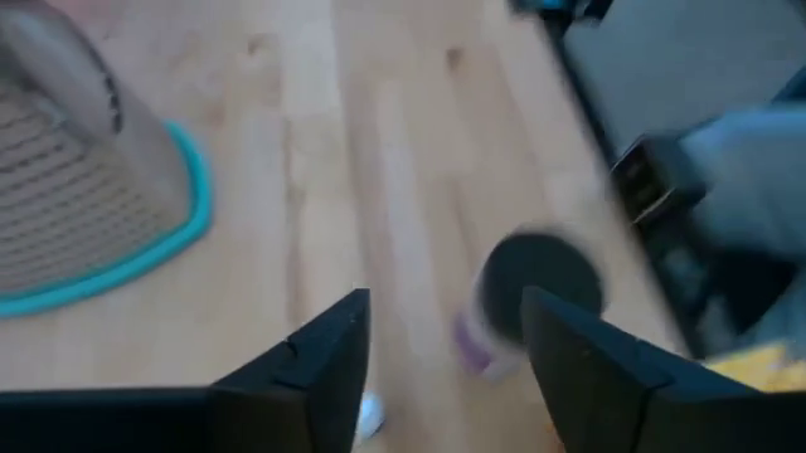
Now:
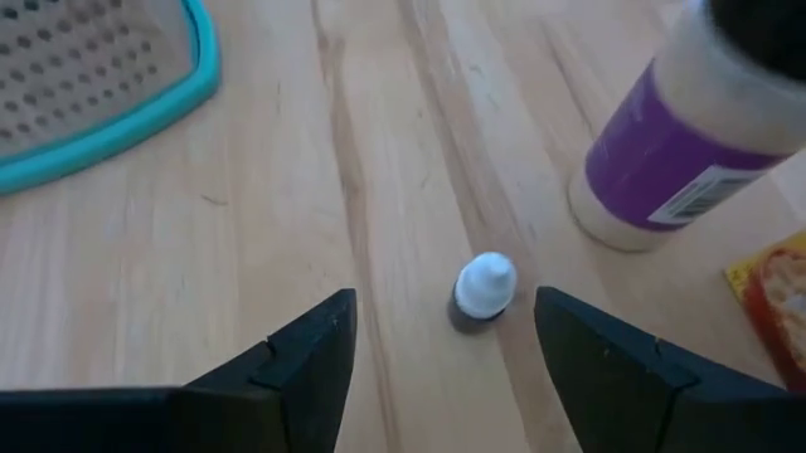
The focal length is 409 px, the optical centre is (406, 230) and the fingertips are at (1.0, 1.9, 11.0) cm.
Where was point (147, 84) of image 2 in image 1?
[151, 235]
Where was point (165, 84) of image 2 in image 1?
[165, 233]
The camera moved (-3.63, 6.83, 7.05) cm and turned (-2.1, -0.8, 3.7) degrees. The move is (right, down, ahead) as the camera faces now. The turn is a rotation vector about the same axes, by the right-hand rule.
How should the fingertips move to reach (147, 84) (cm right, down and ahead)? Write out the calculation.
In image 1: (151, 235)
Lens distortion: small
Corrected for the turn = (151, 235) rotated by (2.1, 0.8, -3.7) degrees = (159, 236)
Parallax in y = 236 - 84 = 152 px
Pixels from centre = 236 - 230 = 6 px
Depth = (focal length × move down - pixels from centre × move ahead) / parallax = (409 × 6.83 - 6 × 7.05) / 152 = (2793.47 - 42.3) / 152 = 2751.17 / 152 = 18.1 cm
Right of the camera ≈ -11.6 cm
Down from the camera ≈ -6.6 cm
From the fingertips = (right, down, depth) - fingertips = (-11.6, -6.6, 18.1) - (1.0, 1.9, 11.0) = (-12.6, -8.5, 7.1) cm
Between the fingers? no
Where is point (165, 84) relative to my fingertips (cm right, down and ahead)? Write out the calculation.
In image 1: (165, 233)
Lens distortion: small
Corrected for the turn = (165, 233) rotated by (2.1, 0.8, -3.7) degrees = (173, 233)
Parallax in y = 233 - 84 = 149 px
Pixels from centre = 233 - 230 = 3 px
Depth = (focal length × move down - pixels from centre × move ahead) / parallax = (409 × 6.83 - 3 × 7.05) / 149 = (2793.47 - 21.15) / 149 = 2772.32 / 149 = 18.6 cm
Right of the camera ≈ -11.1 cm
Down from the camera ≈ -6.7 cm
From the fingertips = (right, down, depth) - fingertips = (-11.1, -6.7, 18.6) - (1.0, 1.9, 11.0) = (-12.1, -8.6, 7.6) cm
Between the fingers? no
